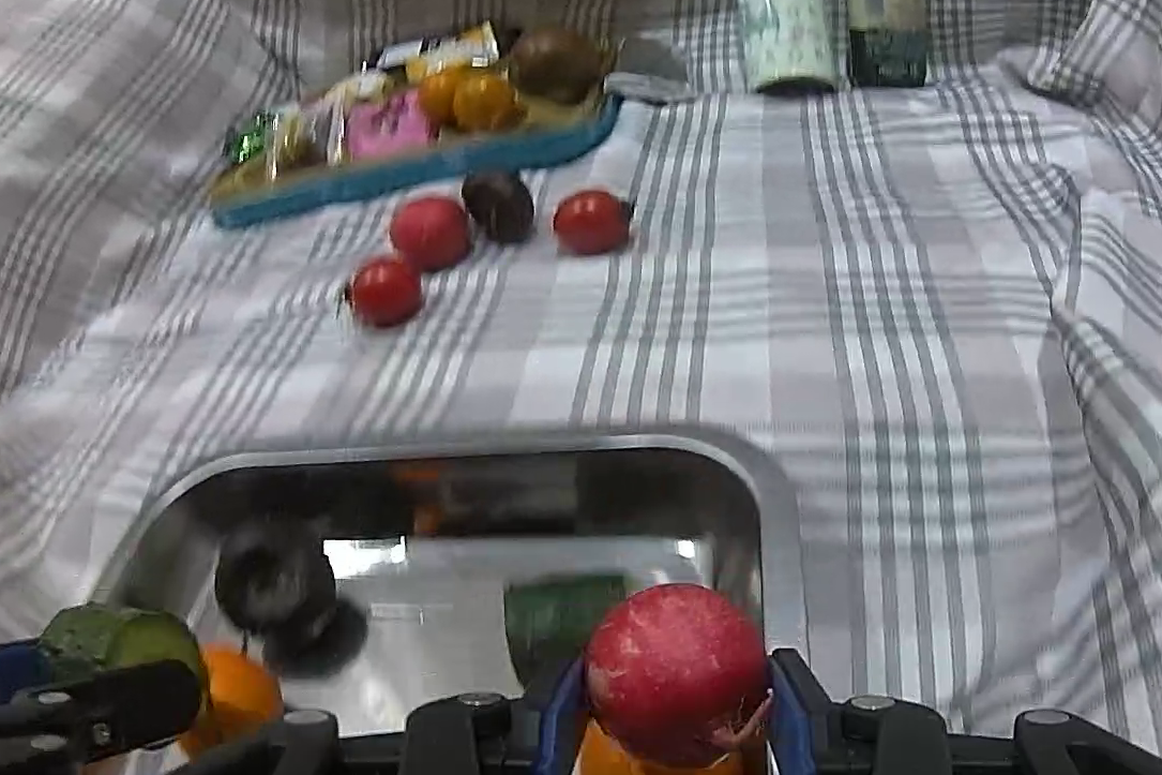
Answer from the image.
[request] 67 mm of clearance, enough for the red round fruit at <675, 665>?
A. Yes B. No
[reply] A
